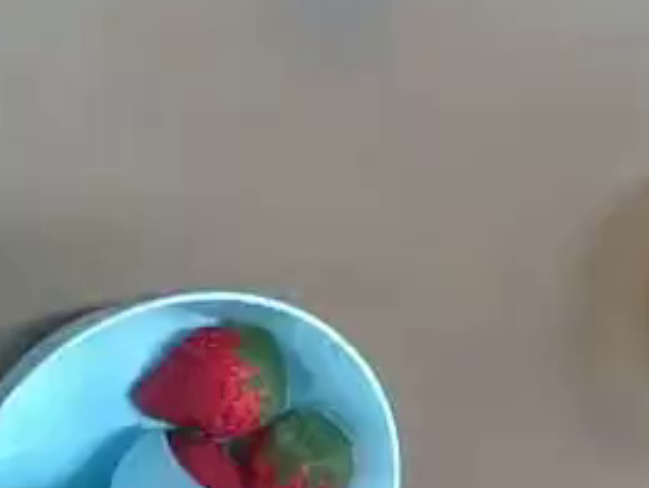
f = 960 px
Q1. Edge to edge, how wide is the strawberry at x=219, y=385?
A1. ~39 millimeters

Q2. Estimate how far from the lens the blue bowl at x=58, y=422 is.
A2. ~254 millimeters

